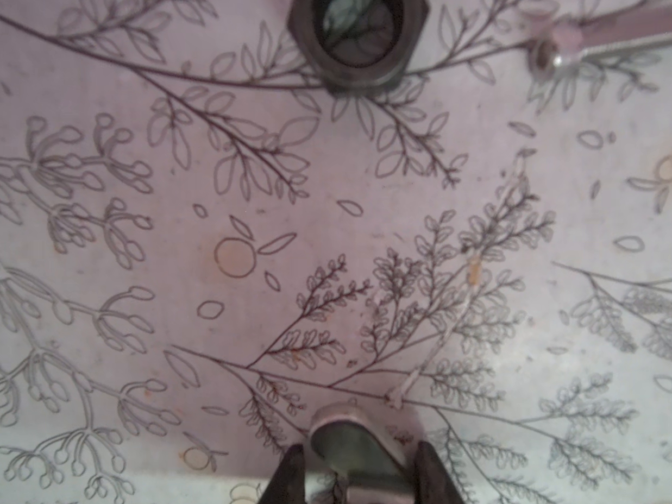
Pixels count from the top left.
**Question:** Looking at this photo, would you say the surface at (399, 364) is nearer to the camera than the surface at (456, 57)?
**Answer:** no

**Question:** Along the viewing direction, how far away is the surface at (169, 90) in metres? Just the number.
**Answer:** 0.076

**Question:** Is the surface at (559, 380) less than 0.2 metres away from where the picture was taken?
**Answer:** yes

